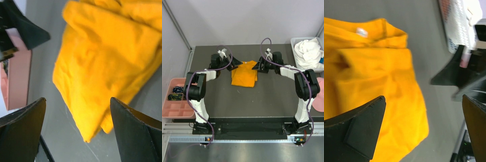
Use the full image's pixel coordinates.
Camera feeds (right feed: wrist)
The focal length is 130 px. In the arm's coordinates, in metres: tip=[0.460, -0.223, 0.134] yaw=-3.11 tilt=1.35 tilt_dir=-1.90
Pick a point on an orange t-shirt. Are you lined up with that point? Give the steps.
Orange t-shirt: pixel (373, 77)
Where the gripper would land, going straight down: (362, 104)
Offset right in the picture ~ -0.011 m (as if seen from straight overhead; perspective puts the point's pixel right of the landing spot)
Offset up in the picture ~ 0.035 m
Picture right, in the arm's axes = (cos(yaw), sin(yaw)) = (cos(-3.11), sin(-3.11)) = (-1.000, -0.032)
Picture up, in the arm's axes = (-sin(yaw), cos(yaw)) = (0.032, -1.000)
Move = offset right * picture right + offset up * picture up = -0.011 * (-1.000, -0.032) + 0.035 * (0.032, -1.000) = (0.012, -0.035) m
Target = tip + move = (0.460, -0.223) + (0.012, -0.035) = (0.472, -0.258) m
Length of the move = sqrt(0.012**2 + (-0.035)**2) = 0.037 m
Lined up (within 0.02 m)? 0.037 >= 0.02, so no
